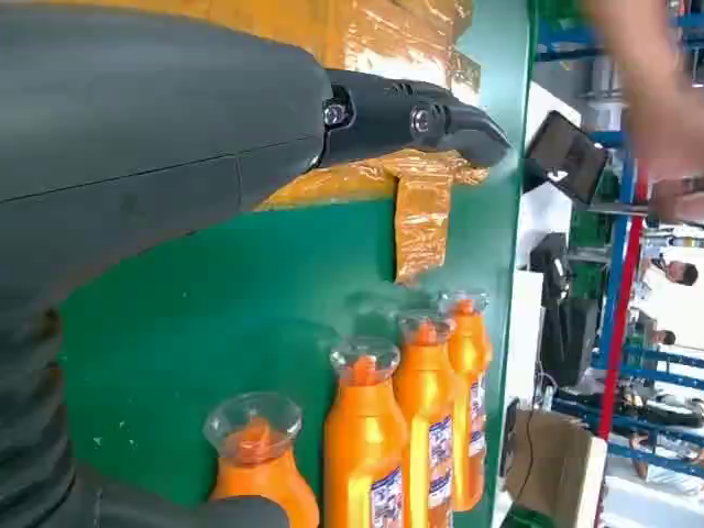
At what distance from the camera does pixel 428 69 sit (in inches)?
19.61

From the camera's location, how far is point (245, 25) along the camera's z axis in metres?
0.311

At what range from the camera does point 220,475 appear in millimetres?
315

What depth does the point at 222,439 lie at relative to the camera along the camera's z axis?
30.5 cm

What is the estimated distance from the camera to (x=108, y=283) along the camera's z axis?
0.262m

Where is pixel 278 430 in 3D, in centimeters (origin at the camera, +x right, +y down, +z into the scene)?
(-4.8, 11.0, 31.4)

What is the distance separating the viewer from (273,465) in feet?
1.014

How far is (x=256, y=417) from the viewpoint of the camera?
1.052ft

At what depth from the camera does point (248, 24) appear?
12.34 inches

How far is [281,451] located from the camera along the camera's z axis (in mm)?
309
